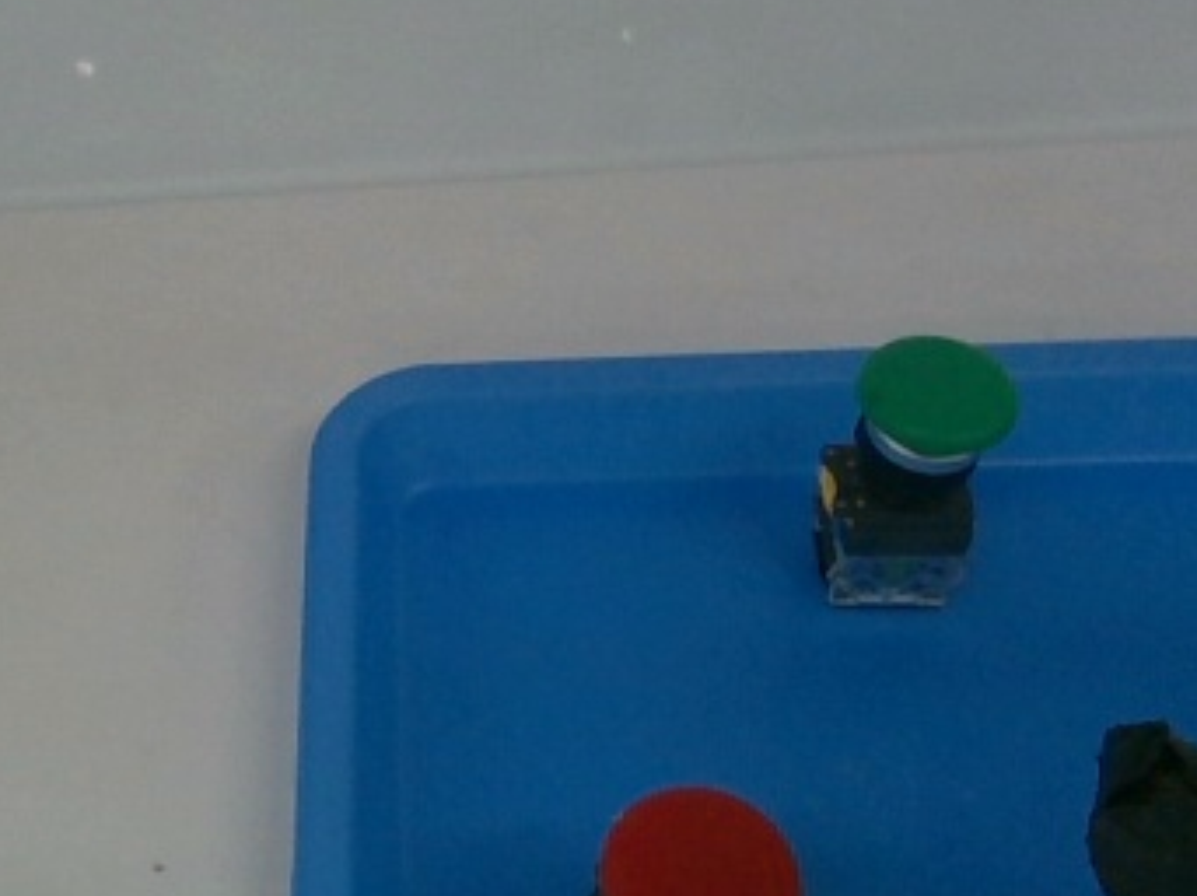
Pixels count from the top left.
[request] If the image is covered over from the bottom upward, is the green button at (936, 393) hidden before the red button at (701, 894)?
[reply] no
[request] With the camera looking straight north, which compass direction, east or west, leads from the green button at (936, 393) toward the red button at (701, 894)?
[reply] west
[request] Suppose this picture is shown in an ordinary, unmirrored preview. Does the green button at (936, 393) appear on the left or right side of the red button at (701, 894)?
[reply] right
